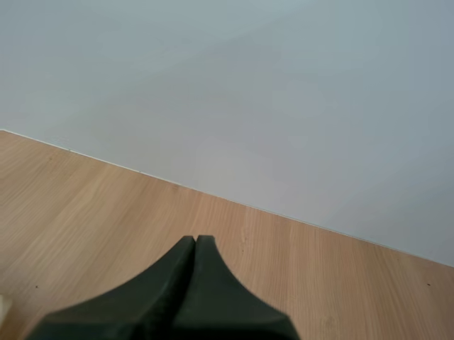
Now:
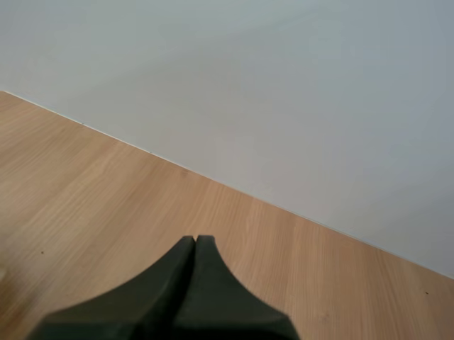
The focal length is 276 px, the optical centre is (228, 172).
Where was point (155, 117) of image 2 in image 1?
[141, 136]
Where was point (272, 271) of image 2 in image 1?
[271, 279]
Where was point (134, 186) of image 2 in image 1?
[126, 208]
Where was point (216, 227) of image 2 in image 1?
hidden
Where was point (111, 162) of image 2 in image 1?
[101, 186]
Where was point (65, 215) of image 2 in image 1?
[58, 244]
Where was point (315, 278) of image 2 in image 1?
[315, 282]
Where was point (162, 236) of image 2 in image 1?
[157, 255]
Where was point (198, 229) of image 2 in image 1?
hidden
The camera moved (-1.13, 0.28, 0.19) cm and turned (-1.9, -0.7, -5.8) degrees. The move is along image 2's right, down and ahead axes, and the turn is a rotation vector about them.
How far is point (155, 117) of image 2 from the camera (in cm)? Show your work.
Match in image 1: (141, 136)
Lens distortion: small
With the camera's turn undone = (141, 136) rotated by (1.9, 0.7, 5.8) degrees = (149, 118)
Parallax in x = 149 - 155 = -6 px, too small to triangulate
Depth by eye: about 46.0 cm
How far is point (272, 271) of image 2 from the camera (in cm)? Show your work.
Match in image 1: (271, 279)
Lens distortion: small
With the camera's turn undone = (271, 279) rotated by (1.9, 0.7, 5.8) degrees = (263, 273)
Parallax in x = 263 - 272 = -9 px, too small to triangulate
Depth by eye: about 37.4 cm
